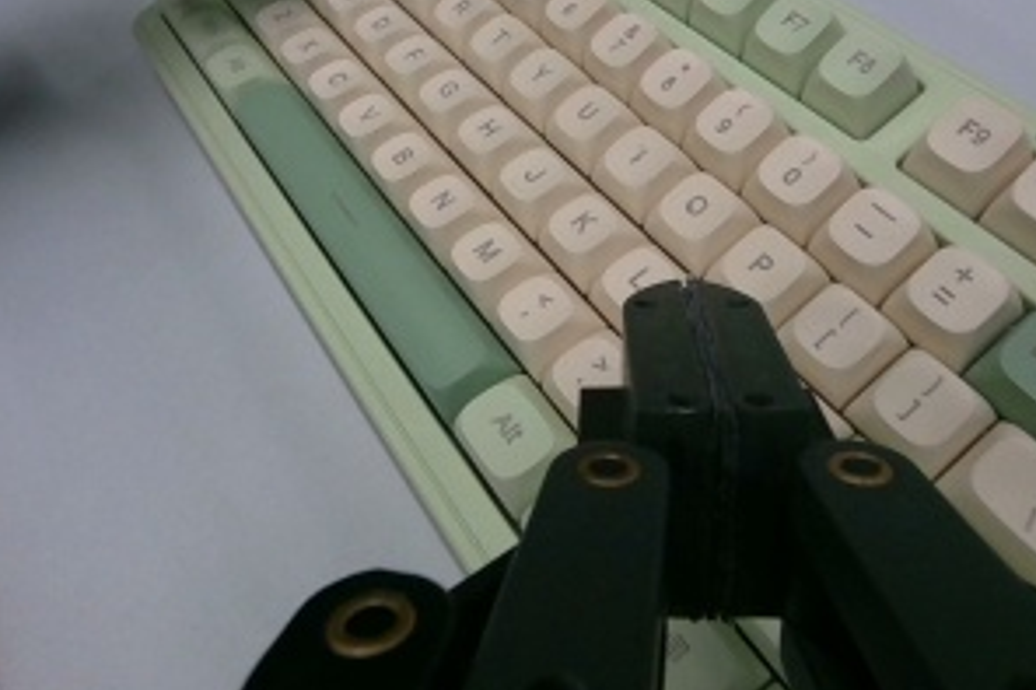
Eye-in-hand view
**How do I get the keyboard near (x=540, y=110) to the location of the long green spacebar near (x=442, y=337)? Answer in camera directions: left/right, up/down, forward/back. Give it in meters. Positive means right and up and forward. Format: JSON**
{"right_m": -0.017, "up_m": -0.052, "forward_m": -0.027}

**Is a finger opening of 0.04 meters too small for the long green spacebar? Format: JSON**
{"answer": false}

